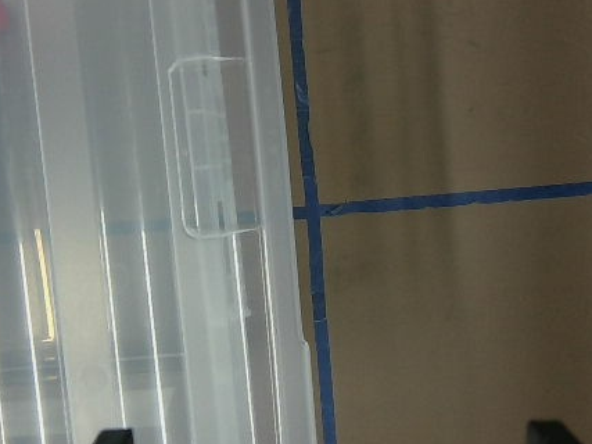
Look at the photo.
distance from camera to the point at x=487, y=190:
19.3 in
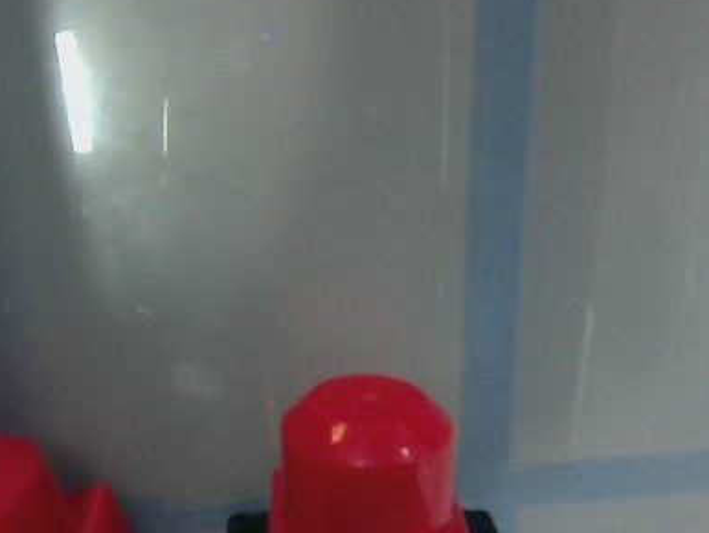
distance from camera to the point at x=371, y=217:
5.8 in
